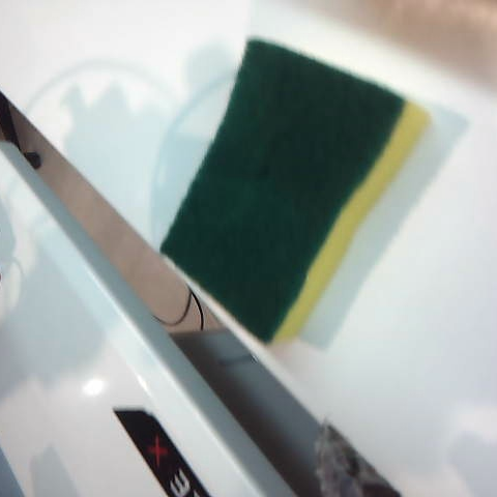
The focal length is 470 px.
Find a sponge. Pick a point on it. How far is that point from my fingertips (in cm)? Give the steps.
Where the fingertips would meet: pixel (138, 430), depth ≈ 9.6 cm
Sponge: pixel (313, 140), depth ≈ 17.2 cm
Ahead = object depth - fingertip depth = 17.2 - 9.6 = 7.6 cm
Right of the fingertips ≈ 5.7 cm
Down from the fingertips ≈ -7.6 cm
Total distance = √(ahead² + right² + down²) = √(7.6² + 5.7² + (-7.6)²) = 12.2 cm
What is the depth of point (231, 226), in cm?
19.7
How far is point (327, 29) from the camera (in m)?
0.196
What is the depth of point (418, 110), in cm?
16.2
